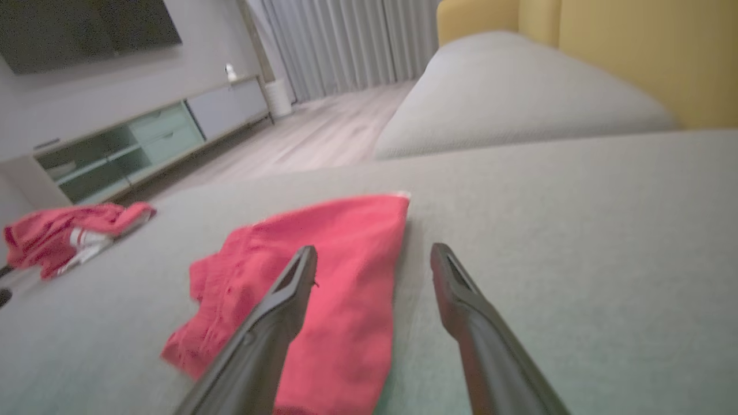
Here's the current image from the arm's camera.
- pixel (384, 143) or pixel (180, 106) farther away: pixel (180, 106)
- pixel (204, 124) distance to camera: 220 cm
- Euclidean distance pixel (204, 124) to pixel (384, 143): 217 cm
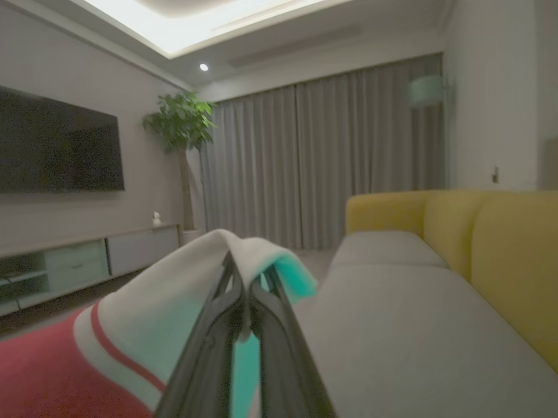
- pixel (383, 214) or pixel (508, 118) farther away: pixel (383, 214)
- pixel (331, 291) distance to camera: 106 cm
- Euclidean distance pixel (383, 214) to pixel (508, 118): 111 cm
